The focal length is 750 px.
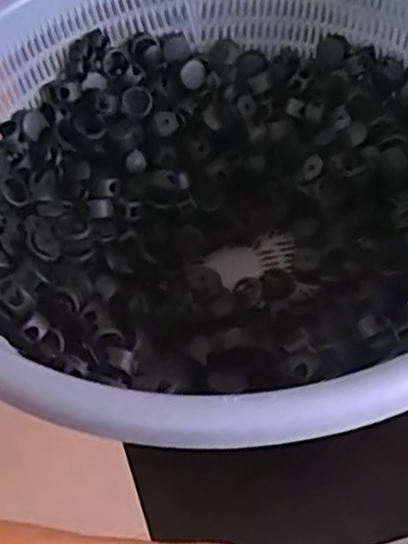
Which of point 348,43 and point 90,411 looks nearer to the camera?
point 90,411

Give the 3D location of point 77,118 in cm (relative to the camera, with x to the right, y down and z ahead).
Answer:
(-6.6, -8.0, 38.9)

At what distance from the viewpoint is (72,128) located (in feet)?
1.268

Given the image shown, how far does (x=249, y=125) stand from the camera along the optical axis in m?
0.403

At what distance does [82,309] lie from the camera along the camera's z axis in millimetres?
326

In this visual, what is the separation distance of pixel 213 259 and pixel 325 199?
6.6 cm

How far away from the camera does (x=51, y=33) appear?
386mm

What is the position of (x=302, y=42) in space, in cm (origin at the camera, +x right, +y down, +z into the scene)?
(5.5, -12.9, 41.6)

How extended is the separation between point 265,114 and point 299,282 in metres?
0.097

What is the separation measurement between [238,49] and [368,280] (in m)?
0.162

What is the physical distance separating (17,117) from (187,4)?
119mm

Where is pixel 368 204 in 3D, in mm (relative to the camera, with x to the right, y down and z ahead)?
(83, -34, 375)

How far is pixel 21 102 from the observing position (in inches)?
15.33

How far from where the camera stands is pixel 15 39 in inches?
14.57

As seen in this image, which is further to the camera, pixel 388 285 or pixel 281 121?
pixel 281 121

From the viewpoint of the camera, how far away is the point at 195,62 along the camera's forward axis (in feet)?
1.375

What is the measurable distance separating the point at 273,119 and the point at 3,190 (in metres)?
0.150

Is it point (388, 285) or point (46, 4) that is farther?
point (46, 4)

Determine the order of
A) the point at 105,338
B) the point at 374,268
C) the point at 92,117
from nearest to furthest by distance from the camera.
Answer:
the point at 105,338 < the point at 374,268 < the point at 92,117

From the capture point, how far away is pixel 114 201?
0.386 m

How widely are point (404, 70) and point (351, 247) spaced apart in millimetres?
100

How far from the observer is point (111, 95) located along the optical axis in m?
0.397

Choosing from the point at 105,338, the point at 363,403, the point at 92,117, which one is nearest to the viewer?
the point at 363,403
